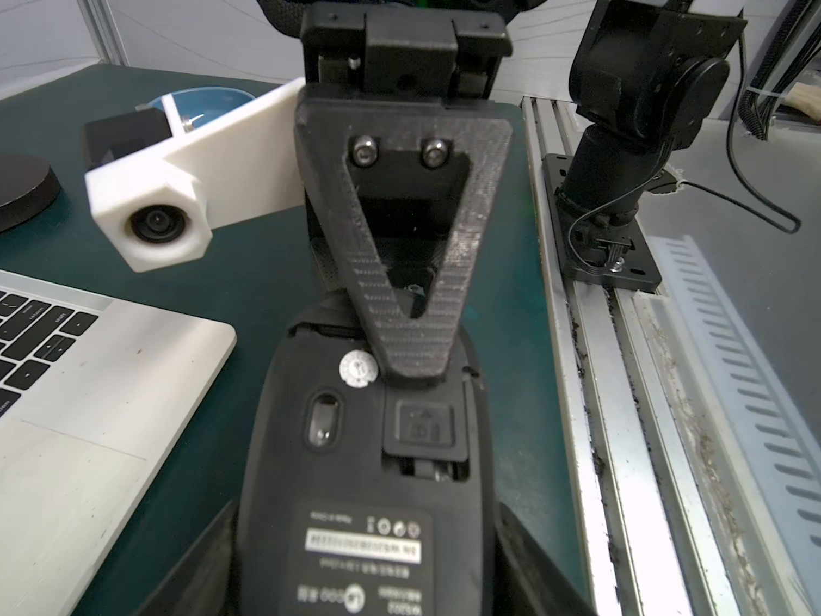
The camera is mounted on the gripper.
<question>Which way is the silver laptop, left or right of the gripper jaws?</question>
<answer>left</answer>
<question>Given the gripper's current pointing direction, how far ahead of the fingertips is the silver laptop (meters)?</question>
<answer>0.098</answer>
